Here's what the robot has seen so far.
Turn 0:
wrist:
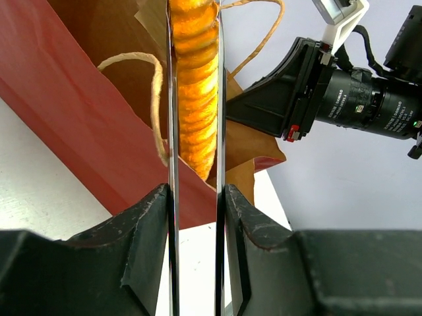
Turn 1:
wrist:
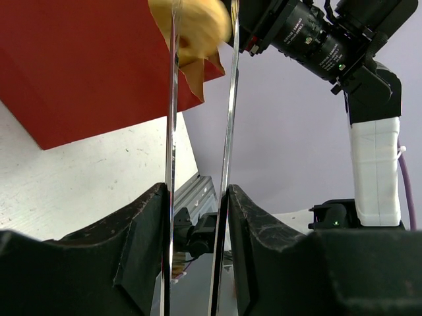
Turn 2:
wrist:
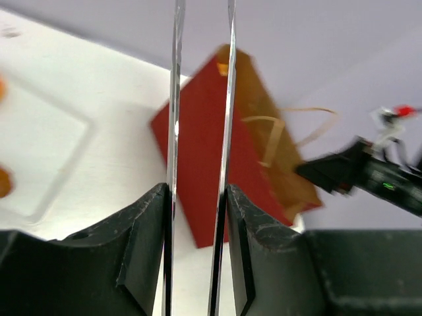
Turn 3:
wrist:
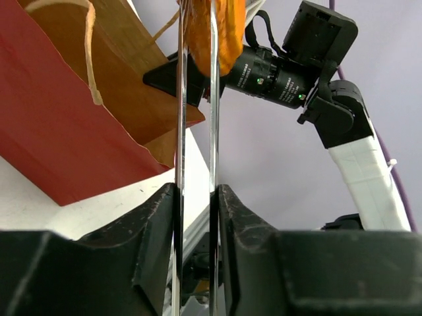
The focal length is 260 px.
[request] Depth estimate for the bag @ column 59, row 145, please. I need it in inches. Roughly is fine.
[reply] approx. 12 inches
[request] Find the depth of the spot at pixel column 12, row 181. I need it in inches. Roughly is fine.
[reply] approx. 15 inches
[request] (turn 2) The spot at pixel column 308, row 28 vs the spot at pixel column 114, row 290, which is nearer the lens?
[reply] the spot at pixel column 114, row 290
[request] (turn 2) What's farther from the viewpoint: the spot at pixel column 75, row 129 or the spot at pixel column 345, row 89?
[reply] the spot at pixel column 345, row 89
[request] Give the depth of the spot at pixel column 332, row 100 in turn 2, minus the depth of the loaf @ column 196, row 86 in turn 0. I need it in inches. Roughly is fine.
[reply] 28 inches
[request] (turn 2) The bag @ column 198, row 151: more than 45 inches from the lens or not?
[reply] no
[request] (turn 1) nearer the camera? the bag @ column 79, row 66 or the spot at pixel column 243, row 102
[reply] the bag @ column 79, row 66
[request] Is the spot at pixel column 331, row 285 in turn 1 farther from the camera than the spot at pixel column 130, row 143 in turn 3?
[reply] no
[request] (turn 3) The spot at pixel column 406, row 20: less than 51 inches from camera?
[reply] yes
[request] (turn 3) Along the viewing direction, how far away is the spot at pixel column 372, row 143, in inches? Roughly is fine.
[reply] approx. 12 inches
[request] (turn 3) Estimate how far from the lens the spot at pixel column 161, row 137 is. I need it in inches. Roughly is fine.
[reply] approx. 13 inches
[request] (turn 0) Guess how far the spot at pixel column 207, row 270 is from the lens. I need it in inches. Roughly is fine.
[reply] approx. 20 inches
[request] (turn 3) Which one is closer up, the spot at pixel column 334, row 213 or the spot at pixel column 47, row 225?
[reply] the spot at pixel column 47, row 225
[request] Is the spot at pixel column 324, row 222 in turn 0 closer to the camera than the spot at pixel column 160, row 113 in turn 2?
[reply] no
